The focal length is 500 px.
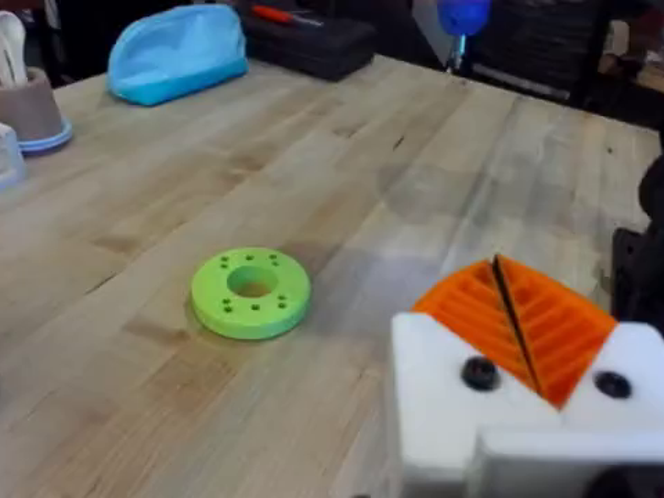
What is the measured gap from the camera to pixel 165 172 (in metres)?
0.540

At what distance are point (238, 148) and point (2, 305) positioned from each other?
303 millimetres

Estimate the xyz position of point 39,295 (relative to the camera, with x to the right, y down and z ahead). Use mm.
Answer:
(-214, 34, 385)

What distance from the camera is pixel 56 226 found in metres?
0.450

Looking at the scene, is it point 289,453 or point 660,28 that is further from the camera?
point 660,28

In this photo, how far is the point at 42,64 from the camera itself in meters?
2.625

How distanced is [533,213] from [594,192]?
119 mm

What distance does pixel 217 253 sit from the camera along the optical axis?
443 millimetres

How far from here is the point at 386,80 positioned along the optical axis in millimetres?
848

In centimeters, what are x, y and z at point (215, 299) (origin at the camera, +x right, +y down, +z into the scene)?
(-8.4, 3.7, 37.2)

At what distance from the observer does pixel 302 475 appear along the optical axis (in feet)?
0.957

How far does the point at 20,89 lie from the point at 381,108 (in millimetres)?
448

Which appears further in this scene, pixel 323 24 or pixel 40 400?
pixel 323 24

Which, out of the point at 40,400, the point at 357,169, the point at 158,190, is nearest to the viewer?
the point at 40,400

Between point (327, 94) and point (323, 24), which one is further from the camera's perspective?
point (323, 24)

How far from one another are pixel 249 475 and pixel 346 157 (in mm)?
407

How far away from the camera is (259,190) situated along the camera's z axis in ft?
1.747

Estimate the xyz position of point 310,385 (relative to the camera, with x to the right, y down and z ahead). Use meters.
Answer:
(-0.014, 0.092, 0.342)

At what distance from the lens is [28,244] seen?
429 millimetres

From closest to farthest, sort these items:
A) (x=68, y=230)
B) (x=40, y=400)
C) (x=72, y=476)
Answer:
(x=72, y=476), (x=40, y=400), (x=68, y=230)

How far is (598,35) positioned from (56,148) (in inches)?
58.14

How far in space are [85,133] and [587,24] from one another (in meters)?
1.440

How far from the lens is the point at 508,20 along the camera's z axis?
1586mm
